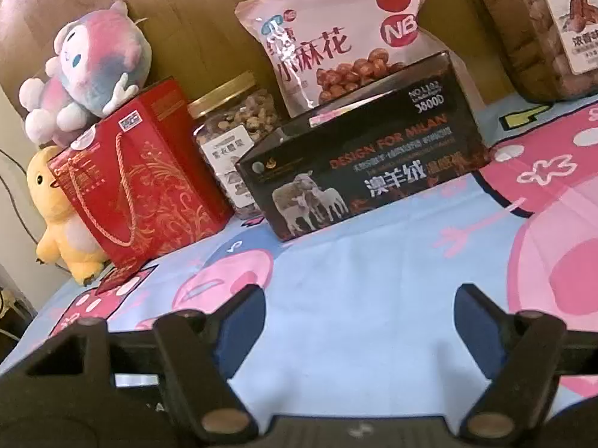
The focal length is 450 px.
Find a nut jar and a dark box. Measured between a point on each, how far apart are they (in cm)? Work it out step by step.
Nut jar: at (234, 116), depth ≈ 47.3 cm
Dark box: at (407, 133), depth ≈ 33.8 cm
Difference in the image plane ≈ 17.5 cm
Depth difference = 47.3 − 33.8 = 13.5 cm
Distance = √(difference in the image plane² + depth difference²) = √(17.5² + 13.5²) = 22.1 cm
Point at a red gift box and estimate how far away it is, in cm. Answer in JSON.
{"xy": [134, 176], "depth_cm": 50.1}
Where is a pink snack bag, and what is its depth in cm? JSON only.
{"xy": [341, 30], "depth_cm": 46.0}
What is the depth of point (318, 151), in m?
0.356
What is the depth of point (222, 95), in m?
0.467
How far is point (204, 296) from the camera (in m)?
0.371
